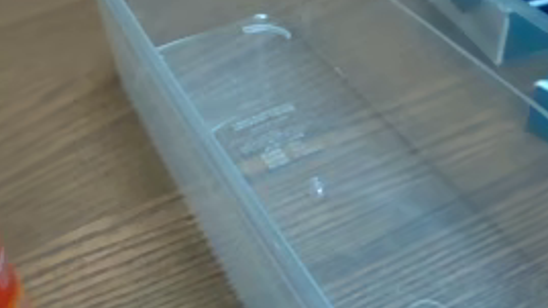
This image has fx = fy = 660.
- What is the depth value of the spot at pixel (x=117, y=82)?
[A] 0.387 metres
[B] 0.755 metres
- [A] 0.387 metres
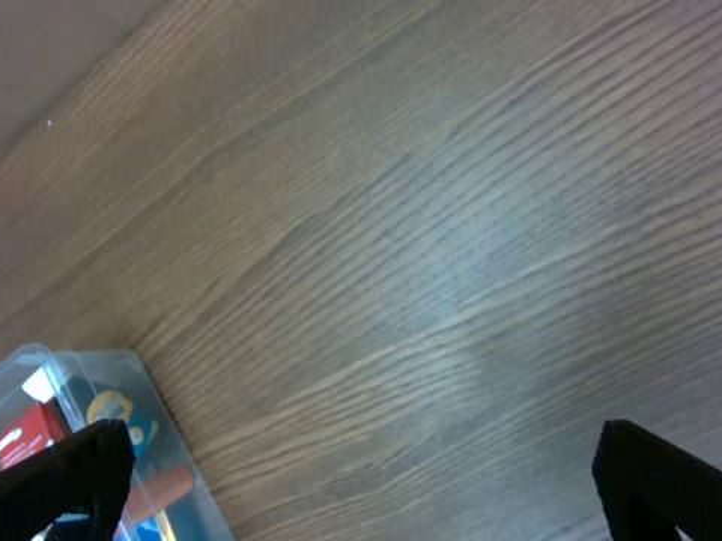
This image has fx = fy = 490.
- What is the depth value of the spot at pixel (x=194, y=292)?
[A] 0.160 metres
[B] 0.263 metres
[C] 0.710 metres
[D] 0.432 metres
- [D] 0.432 metres
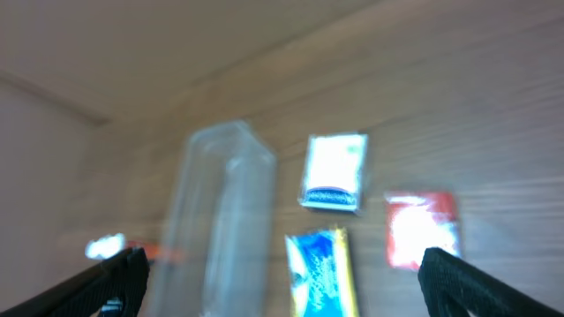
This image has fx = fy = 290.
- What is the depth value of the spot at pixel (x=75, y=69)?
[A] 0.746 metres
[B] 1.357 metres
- [A] 0.746 metres
